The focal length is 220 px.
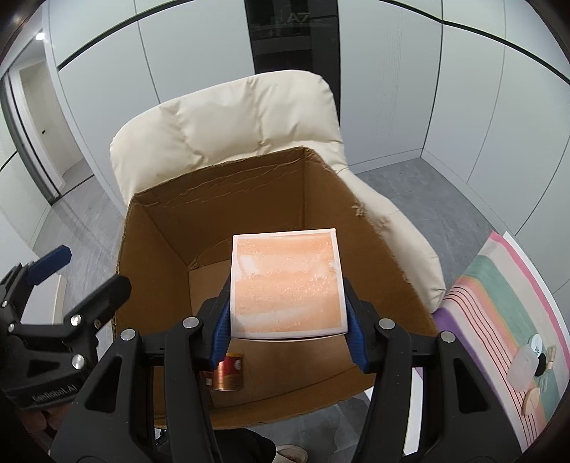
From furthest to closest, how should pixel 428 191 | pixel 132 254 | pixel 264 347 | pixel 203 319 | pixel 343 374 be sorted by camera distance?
pixel 428 191 > pixel 264 347 > pixel 343 374 > pixel 132 254 > pixel 203 319

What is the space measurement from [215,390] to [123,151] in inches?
18.57

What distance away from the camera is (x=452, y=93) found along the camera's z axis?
84.6cm

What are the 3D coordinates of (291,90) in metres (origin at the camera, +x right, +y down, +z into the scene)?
(0.011, -0.285, 0.407)

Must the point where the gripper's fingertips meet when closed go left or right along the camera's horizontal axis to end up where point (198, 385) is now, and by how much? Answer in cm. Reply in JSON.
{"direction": "left", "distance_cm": 2.6}

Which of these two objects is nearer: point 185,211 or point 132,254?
point 132,254

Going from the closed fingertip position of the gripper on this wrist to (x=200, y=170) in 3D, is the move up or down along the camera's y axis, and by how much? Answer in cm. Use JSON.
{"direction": "up", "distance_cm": 11.2}

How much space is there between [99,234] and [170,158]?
1375mm

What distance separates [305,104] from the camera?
0.41 m

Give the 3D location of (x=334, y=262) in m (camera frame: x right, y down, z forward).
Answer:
(0.022, 0.017, 0.096)

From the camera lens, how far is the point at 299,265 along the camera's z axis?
9.7 cm

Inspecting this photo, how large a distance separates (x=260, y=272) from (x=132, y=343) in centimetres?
6.3

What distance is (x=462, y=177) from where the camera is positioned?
1.03 m

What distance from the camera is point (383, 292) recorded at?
208 mm

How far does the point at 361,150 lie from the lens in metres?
1.14

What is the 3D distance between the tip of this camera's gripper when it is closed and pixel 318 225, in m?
0.24

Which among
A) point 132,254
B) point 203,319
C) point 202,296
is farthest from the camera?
point 202,296

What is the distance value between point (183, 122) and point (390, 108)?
1072 mm

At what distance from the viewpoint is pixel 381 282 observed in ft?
0.69

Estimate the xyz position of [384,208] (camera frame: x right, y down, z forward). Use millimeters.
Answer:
(171, -27, 353)

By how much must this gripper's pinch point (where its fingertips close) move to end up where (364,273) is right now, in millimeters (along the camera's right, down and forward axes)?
(91, 21, 114)

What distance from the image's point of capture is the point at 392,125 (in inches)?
42.22

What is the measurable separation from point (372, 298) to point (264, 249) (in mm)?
189

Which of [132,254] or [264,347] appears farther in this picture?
[264,347]

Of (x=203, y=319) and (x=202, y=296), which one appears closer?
(x=203, y=319)

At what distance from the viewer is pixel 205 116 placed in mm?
397

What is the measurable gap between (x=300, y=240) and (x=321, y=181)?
0.677ft
